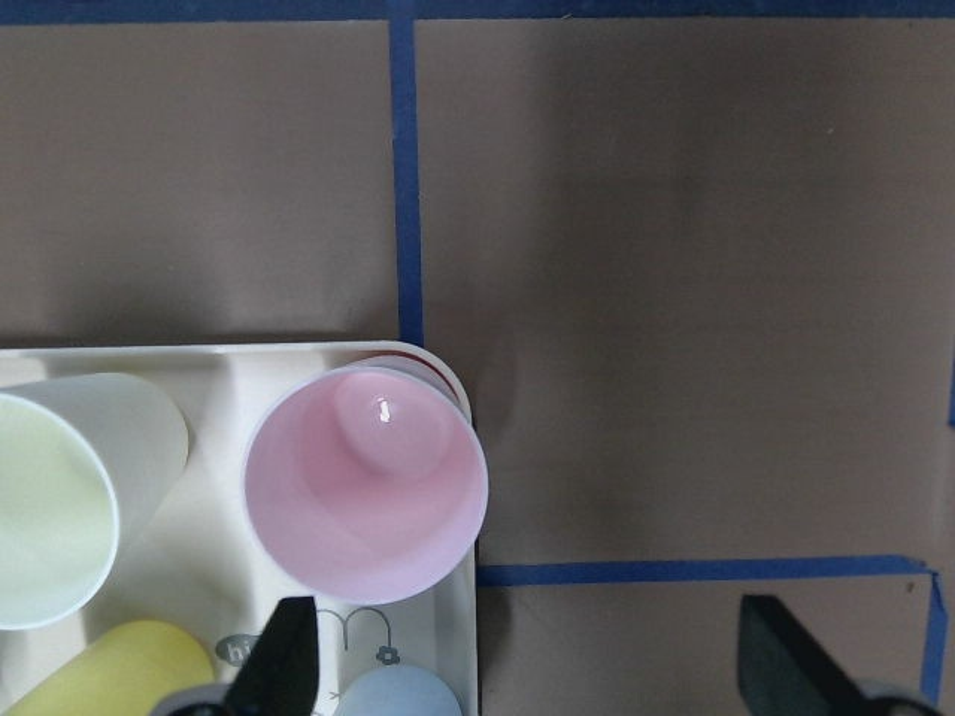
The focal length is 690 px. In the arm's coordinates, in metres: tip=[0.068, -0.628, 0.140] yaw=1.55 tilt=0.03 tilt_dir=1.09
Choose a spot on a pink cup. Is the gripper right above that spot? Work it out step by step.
Pink cup: at (366, 469)
Where the gripper would land: (502, 451)
Gap right in the picture ~ -0.060 m
Gap up in the picture ~ -0.005 m
Picture right, in the arm's axes = (cos(yaw), sin(yaw)) = (cos(1.55), sin(1.55)) = (0.021, 1.000)
Picture up, in the arm's axes = (-sin(yaw), cos(yaw)) = (-1.000, 0.021)
Move = gap right * picture right + gap up * picture up = -0.060 * (0.021, 1.000) + (-0.005) * (-1.000, 0.021) = (0.004, -0.060) m
Goal = tip + move = (0.068, -0.628) + (0.004, -0.060) = (0.072, -0.688) m
Length of the move = sqrt(0.004**2 + (-0.060)**2) = 0.060 m
Lined up (within 0.02 m)? 0.060 >= 0.02, so no
